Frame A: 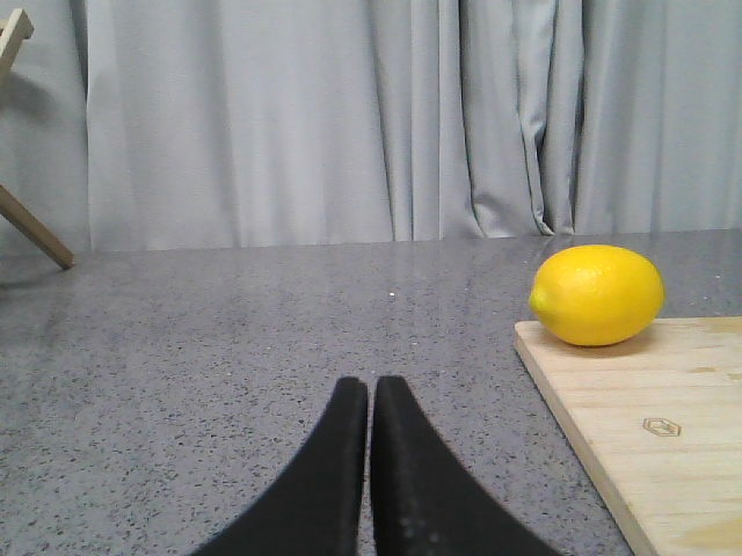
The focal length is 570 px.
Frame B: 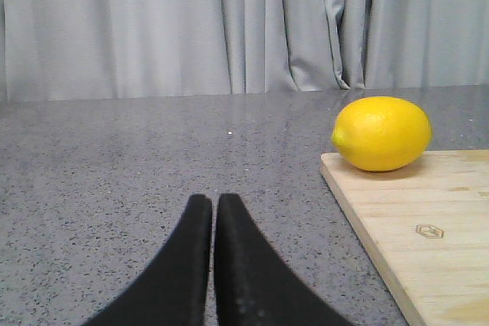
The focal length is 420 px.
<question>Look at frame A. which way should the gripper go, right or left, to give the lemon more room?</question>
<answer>left</answer>
